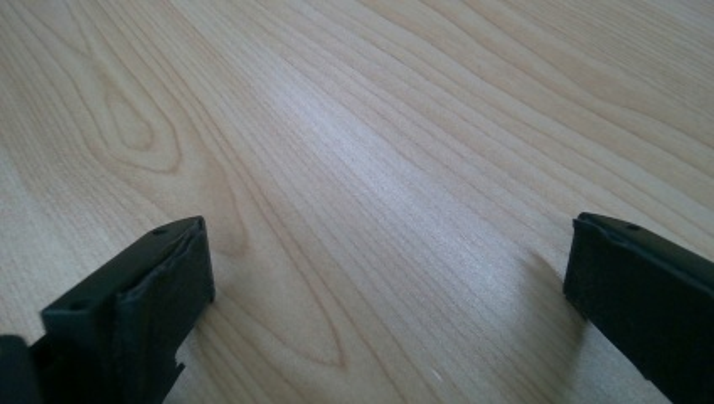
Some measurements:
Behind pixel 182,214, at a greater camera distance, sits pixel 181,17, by 39 mm.
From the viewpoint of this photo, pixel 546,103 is 128 mm away.
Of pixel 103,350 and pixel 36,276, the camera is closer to pixel 103,350.
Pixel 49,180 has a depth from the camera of 113 mm.
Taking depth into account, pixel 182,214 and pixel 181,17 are 90 mm apart.
